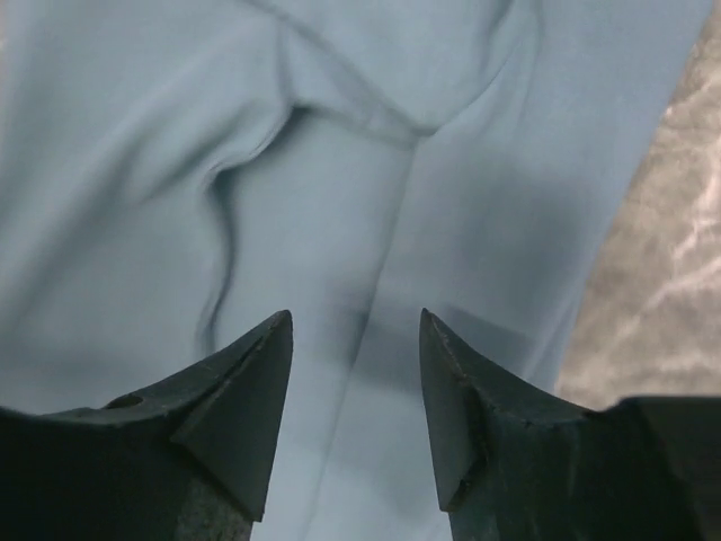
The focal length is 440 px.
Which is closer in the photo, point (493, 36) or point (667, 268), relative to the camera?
point (493, 36)

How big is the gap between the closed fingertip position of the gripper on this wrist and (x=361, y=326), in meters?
0.034

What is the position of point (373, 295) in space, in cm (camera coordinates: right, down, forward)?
(0.2, 1.1, 18.2)

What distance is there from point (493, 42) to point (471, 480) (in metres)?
0.141

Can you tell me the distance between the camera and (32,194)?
17.9 cm

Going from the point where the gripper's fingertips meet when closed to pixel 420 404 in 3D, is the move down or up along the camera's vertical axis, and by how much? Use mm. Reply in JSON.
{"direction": "down", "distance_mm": 38}

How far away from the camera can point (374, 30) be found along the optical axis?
0.150 meters

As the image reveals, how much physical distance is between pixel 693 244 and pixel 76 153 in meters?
0.250

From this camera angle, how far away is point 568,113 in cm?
15.7

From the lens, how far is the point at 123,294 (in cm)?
18.3

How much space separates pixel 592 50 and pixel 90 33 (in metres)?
0.184

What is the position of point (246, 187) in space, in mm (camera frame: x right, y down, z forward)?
(-49, -32, 175)

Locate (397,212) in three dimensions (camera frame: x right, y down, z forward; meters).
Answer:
(0.011, -0.022, 0.177)

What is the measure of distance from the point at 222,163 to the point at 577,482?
15.5cm

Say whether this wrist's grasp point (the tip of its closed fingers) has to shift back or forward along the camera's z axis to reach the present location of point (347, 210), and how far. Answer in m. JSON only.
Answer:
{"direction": "forward", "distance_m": 0.028}

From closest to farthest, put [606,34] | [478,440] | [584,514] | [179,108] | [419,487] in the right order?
[584,514], [478,440], [606,34], [179,108], [419,487]

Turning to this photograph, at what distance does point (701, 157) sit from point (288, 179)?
160 millimetres

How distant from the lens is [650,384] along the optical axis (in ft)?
0.615

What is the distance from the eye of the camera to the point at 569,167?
0.536 ft

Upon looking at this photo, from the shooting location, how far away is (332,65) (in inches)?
6.34

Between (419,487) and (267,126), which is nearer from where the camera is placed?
(267,126)

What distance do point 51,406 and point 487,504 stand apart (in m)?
0.206

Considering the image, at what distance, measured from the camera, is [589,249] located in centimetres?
16.9

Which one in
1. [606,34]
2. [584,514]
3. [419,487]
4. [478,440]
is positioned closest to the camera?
[584,514]

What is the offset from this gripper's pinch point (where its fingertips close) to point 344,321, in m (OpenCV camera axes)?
(-0.005, 0.004, 0.033)

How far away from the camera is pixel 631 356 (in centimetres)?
18.5
